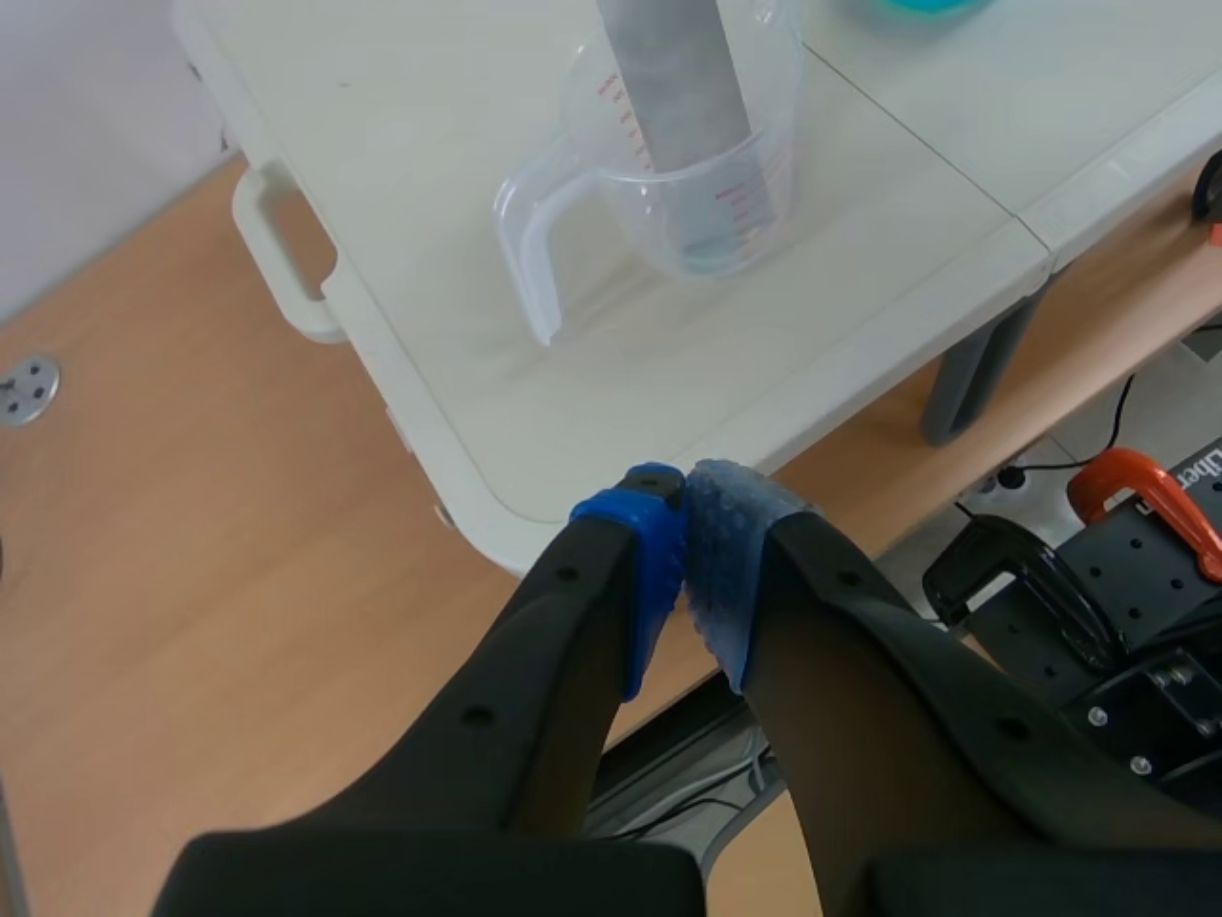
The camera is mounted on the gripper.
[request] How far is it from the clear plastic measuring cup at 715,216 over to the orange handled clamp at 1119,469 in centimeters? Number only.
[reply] 33.2
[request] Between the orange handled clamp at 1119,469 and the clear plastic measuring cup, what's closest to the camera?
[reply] clear plastic measuring cup
